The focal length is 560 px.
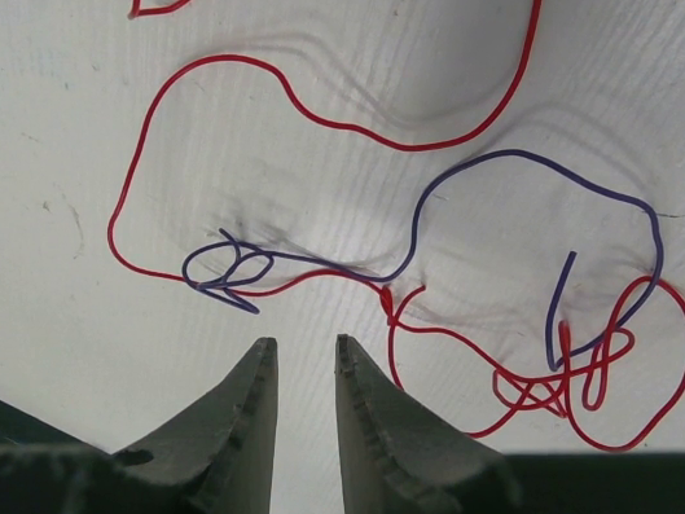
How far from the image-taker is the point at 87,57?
7.70 inches

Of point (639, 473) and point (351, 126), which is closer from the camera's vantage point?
point (639, 473)

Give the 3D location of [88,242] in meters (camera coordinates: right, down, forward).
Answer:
(-0.121, -0.007, 0.258)

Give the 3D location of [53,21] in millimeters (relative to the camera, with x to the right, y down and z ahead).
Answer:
(-100, -82, 190)

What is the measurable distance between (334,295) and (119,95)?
4.42 inches

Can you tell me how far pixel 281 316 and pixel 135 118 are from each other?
0.336 feet

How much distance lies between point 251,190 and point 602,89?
0.392 ft

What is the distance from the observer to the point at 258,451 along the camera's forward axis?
9.1 cm

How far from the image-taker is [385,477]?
0.198 feet

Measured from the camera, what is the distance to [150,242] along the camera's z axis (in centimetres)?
24.5

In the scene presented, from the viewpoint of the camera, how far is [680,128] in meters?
0.155

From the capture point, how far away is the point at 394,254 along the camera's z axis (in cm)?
20.9

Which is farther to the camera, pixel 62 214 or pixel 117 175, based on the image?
pixel 62 214

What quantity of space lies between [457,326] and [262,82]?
117 millimetres

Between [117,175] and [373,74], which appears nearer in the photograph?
[373,74]

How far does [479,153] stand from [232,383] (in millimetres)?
110

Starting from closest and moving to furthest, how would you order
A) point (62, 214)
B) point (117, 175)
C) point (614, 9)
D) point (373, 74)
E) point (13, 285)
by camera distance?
1. point (614, 9)
2. point (373, 74)
3. point (117, 175)
4. point (62, 214)
5. point (13, 285)

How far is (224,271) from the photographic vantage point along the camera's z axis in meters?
0.242

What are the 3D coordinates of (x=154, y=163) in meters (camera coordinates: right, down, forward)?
(-0.074, -0.036, 0.216)

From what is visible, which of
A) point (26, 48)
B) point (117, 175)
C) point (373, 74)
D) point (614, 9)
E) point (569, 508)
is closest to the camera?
point (569, 508)

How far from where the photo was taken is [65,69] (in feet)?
0.659

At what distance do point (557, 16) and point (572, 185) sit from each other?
50 mm

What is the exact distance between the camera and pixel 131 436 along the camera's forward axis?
37.4 centimetres
